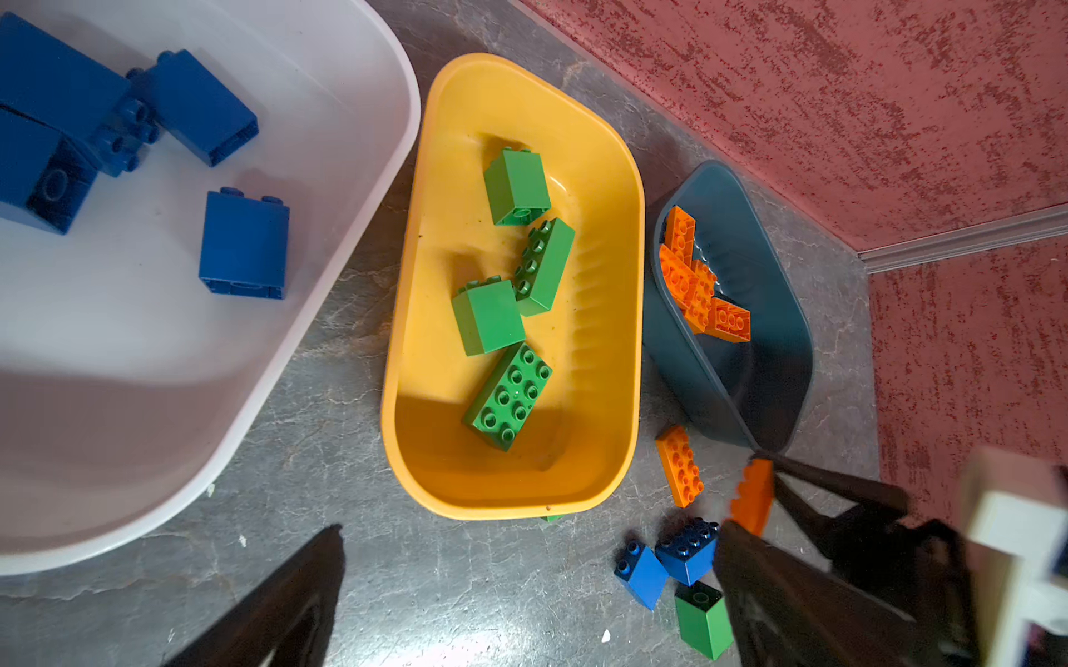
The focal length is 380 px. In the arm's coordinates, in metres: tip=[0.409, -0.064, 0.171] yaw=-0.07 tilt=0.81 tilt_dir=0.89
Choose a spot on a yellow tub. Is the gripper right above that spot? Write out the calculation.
Yellow tub: pixel (495, 107)
Going straight down, the gripper lands at: (421, 480)
Error right in the picture ≈ 0.046 m
Error up in the picture ≈ 0.214 m
Picture right, in the arm's axes = (cos(yaw), sin(yaw)) = (cos(-0.07), sin(-0.07)) = (0.998, -0.070)
Picture up, in the arm's axes = (-sin(yaw), cos(yaw)) = (0.070, 0.998)
Move = error right × picture right + error up × picture up = 0.046 × (0.998, -0.070) + 0.214 × (0.070, 0.998) = (0.061, 0.210) m
Target = tip + move = (0.409, -0.064) + (0.061, 0.210) = (0.470, 0.146) m
Distance to move = √(0.061² + 0.210²) = 0.219 m
Lined up (within 0.02 m)? 0.219 ≥ 0.02, so no
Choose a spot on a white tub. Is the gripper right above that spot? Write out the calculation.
White tub: pixel (142, 364)
Going straight down, the gripper lands at: (421, 480)
Error right in the picture ≈ -0.115 m
Error up in the picture ≈ 0.050 m
Picture right, in the arm's axes = (cos(yaw), sin(yaw)) = (cos(-0.07), sin(-0.07)) = (0.998, -0.070)
Picture up, in the arm's axes = (-sin(yaw), cos(yaw)) = (0.070, 0.998)
Move = error right × picture right + error up × picture up = -0.115 × (0.998, -0.070) + 0.050 × (0.070, 0.998) = (-0.111, 0.058) m
Target = tip + move = (0.409, -0.064) + (-0.111, 0.058) = (0.298, -0.006) m
Distance to move = √((-0.111)² + 0.058²) = 0.125 m
Lined up (within 0.02 m)? 0.125 ≥ 0.02, so no
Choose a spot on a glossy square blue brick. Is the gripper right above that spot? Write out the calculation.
Glossy square blue brick: pixel (246, 225)
Going straight down, the gripper lands at: (421, 480)
Error right in the picture ≈ -0.078 m
Error up in the picture ≈ 0.110 m
Picture right, in the arm's axes = (cos(yaw), sin(yaw)) = (cos(-0.07), sin(-0.07)) = (0.998, -0.070)
Picture up, in the arm's axes = (-sin(yaw), cos(yaw)) = (0.070, 0.998)
Move = error right × picture right + error up × picture up = -0.078 × (0.998, -0.070) + 0.110 × (0.070, 0.998) = (-0.070, 0.115) m
Target = tip + move = (0.409, -0.064) + (-0.070, 0.115) = (0.339, 0.051) m
Distance to move = √((-0.070)² + 0.115²) = 0.135 m
Lined up (within 0.02 m)? 0.135 ≥ 0.02, so no
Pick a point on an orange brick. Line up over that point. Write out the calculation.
Orange brick: pixel (673, 443)
Going straight down, the gripper lands at: (421, 480)
Error right in the picture ≈ 0.248 m
Error up in the picture ≈ -0.003 m
Picture right, in the arm's axes = (cos(yaw), sin(yaw)) = (cos(-0.07), sin(-0.07)) = (0.998, -0.070)
Picture up, in the arm's axes = (-sin(yaw), cos(yaw)) = (0.070, 0.998)
Move = error right × picture right + error up × picture up = 0.248 × (0.998, -0.070) + (-0.003) × (0.070, 0.998) = (0.247, -0.020) m
Target = tip + move = (0.409, -0.064) + (0.247, -0.020) = (0.656, -0.084) m
Distance to move = √(0.247² + (-0.020)²) = 0.248 m
Lined up before moving (within 0.02 m)? 0.248 ≥ 0.02, so no
